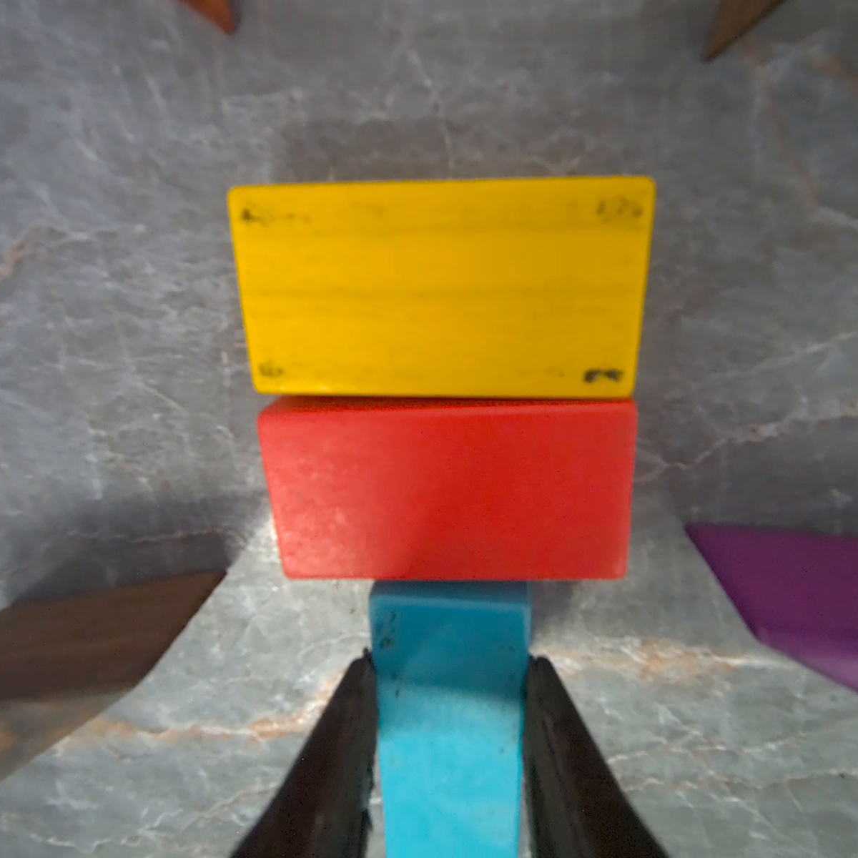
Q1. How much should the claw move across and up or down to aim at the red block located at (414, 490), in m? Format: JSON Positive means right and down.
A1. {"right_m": -0.005, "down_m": -0.042}

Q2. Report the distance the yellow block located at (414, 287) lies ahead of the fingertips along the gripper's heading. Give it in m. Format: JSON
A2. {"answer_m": 0.010}

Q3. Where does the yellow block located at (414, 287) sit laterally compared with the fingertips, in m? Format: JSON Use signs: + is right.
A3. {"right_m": -0.005}

